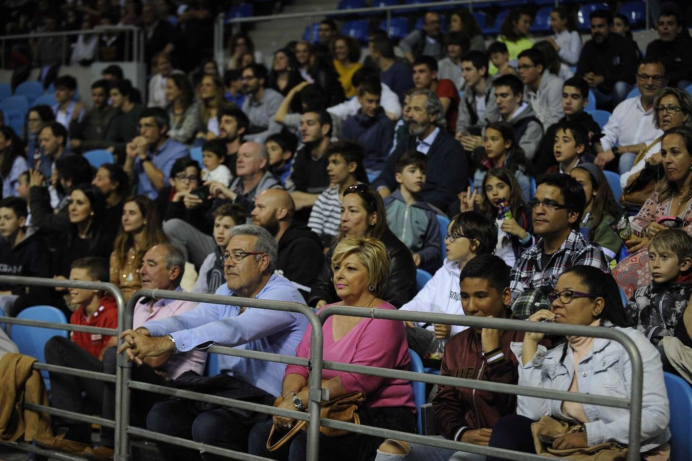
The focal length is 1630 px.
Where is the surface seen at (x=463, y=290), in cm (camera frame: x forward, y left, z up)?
(694, -50, -26)

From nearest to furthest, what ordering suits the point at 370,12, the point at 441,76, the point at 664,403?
the point at 664,403
the point at 441,76
the point at 370,12

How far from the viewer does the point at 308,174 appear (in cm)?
1282

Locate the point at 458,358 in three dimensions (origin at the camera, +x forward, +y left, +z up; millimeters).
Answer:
(6594, -457, -519)

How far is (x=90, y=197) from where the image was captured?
11984 millimetres

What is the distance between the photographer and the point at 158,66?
20.0m

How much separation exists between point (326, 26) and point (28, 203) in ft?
18.8

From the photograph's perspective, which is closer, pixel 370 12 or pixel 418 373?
pixel 418 373

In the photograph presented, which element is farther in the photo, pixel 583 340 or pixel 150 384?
pixel 150 384

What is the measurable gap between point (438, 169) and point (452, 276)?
3414 mm

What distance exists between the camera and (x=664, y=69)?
451 inches

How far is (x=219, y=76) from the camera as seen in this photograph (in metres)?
19.8

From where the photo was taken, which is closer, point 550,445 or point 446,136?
point 550,445

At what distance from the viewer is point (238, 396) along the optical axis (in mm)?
7129

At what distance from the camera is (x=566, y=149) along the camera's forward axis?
33.7 feet

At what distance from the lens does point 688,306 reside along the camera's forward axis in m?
6.59

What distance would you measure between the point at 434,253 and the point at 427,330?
6.53 ft

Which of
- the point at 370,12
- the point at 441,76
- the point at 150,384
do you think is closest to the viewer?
the point at 150,384

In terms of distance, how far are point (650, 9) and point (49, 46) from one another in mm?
10507

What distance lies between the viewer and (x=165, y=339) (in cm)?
680

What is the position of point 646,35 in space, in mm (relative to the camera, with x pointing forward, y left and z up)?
(14805, -2731, 1773)

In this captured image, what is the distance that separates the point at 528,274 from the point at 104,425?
2.14m

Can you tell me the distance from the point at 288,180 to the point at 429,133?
130 centimetres
